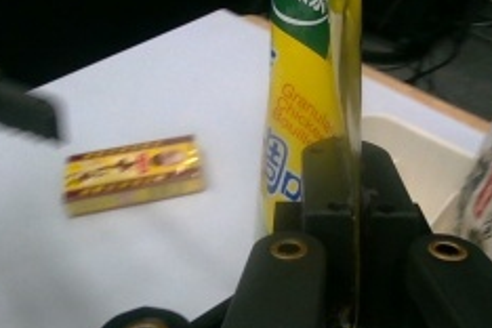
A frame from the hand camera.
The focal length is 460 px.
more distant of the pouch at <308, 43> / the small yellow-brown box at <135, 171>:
the small yellow-brown box
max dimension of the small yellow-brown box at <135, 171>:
12 cm
